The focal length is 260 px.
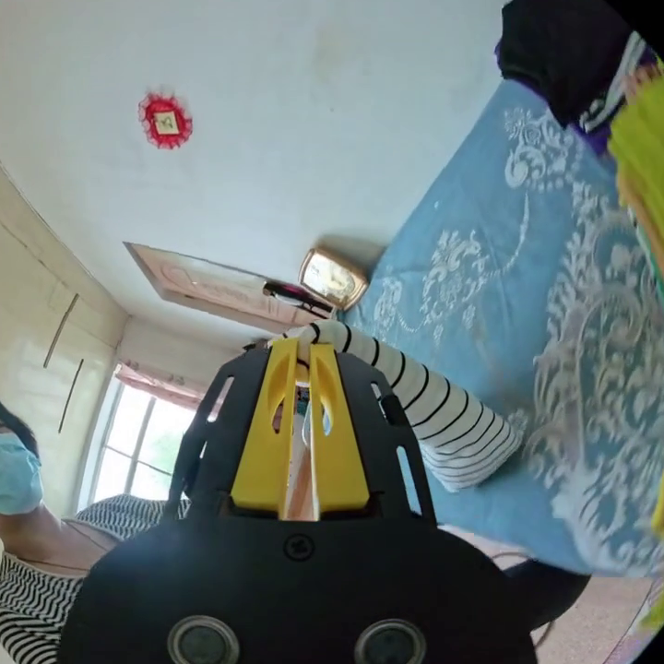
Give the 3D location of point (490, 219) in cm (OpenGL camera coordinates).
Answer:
(55.2, 38.8, -76.6)

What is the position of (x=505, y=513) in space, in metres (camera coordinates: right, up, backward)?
(0.379, -0.363, -0.390)

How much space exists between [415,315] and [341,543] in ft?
3.898

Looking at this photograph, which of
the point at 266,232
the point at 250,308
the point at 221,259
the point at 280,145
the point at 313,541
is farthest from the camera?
the point at 250,308

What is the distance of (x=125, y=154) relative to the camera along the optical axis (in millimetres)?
1174

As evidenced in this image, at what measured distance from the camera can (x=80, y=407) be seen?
10.859 ft

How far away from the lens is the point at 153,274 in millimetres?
3102

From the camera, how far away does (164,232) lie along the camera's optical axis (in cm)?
205.0

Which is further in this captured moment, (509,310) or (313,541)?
(509,310)

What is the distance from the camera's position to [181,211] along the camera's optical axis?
5.767 ft

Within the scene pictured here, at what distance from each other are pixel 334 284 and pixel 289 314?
1390mm

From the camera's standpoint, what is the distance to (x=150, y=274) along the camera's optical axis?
3.038 m

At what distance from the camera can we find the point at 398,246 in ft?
5.200

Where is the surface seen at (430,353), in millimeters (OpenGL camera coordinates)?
(370, -77, -938)

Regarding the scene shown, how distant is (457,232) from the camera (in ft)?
3.147

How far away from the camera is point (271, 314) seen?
3.621 metres

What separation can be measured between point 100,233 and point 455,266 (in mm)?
3433

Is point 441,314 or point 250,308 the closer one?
point 441,314

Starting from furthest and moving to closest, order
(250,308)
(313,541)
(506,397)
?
1. (250,308)
2. (506,397)
3. (313,541)

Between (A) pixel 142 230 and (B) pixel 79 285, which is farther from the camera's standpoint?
(B) pixel 79 285

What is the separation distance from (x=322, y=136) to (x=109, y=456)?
672.9 centimetres

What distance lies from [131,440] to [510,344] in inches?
252.26

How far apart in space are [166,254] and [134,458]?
181.66 inches
